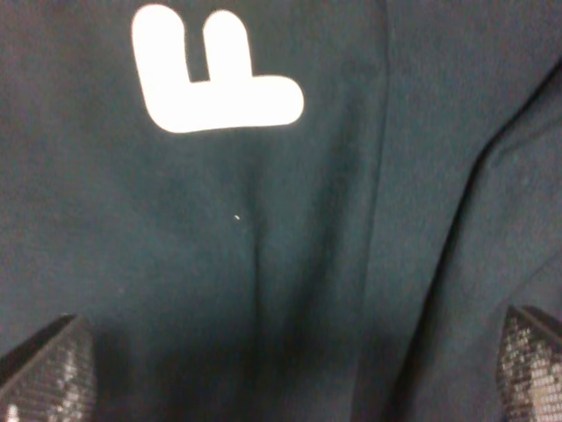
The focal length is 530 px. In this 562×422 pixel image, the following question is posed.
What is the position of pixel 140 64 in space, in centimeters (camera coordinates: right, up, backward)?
(-4.0, 4.1, -15.1)

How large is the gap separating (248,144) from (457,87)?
71mm

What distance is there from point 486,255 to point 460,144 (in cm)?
4.2

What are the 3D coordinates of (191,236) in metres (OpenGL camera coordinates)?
(-0.029, -0.008, -0.172)

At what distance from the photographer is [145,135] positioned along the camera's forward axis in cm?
16.0

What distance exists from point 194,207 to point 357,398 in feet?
0.323

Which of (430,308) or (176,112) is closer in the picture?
(176,112)

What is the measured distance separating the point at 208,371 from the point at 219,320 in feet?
0.068

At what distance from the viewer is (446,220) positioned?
0.187 meters

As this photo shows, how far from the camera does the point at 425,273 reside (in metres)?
0.193

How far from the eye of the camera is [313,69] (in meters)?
0.158

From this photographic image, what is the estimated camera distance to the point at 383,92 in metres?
0.162

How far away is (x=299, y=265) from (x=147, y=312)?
0.170ft

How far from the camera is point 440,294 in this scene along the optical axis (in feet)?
0.638

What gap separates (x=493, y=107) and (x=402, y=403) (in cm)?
11.1

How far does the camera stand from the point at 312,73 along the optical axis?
15.8cm

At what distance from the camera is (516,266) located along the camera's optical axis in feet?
0.638

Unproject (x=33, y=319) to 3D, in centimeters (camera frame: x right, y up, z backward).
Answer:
(-8.0, -3.4, -17.3)

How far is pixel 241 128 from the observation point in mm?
162
